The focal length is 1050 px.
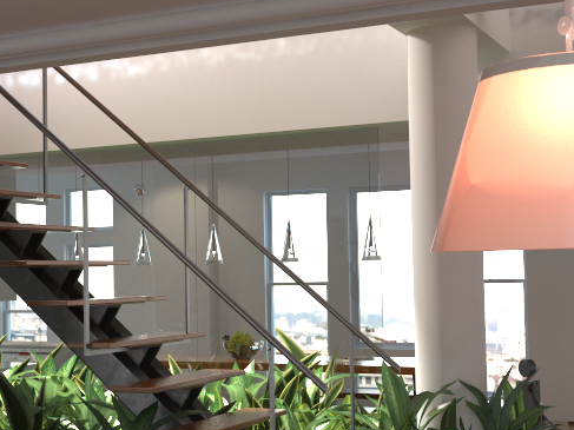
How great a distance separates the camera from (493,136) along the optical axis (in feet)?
4.22

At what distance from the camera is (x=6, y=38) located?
3.87 m

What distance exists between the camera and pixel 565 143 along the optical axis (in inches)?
48.3

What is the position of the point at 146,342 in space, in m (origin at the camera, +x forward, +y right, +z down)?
(4.27, -0.58, 0.52)

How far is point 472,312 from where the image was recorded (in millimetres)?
4781

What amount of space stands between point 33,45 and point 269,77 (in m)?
2.45

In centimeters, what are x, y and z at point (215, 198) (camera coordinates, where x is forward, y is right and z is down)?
(639, -44, -10)

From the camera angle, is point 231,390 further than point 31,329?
No

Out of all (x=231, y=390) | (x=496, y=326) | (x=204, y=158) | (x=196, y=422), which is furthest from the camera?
(x=496, y=326)

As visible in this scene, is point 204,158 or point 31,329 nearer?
point 204,158

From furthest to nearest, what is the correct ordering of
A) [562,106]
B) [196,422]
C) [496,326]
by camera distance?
[496,326], [196,422], [562,106]

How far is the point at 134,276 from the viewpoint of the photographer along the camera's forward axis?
260 inches

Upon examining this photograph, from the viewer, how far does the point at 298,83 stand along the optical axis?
6022 millimetres

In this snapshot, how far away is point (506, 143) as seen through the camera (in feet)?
4.16

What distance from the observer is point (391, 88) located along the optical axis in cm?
578

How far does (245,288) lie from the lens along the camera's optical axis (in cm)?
627

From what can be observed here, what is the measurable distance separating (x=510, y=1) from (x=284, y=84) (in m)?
2.89

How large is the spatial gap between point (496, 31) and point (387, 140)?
4.89 ft

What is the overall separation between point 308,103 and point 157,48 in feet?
7.44

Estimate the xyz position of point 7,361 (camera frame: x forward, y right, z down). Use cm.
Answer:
(700, -189, 99)

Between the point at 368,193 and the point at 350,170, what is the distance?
0.58 ft

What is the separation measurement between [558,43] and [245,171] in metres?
1.97

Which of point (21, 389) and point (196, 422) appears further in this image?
point (21, 389)
